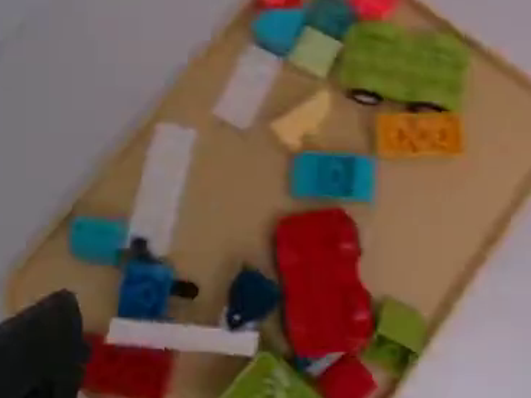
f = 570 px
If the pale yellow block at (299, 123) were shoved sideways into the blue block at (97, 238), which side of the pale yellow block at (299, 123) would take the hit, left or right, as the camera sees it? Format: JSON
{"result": "left"}
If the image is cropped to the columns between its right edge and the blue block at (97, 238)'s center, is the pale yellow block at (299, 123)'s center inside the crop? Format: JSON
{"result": "yes"}
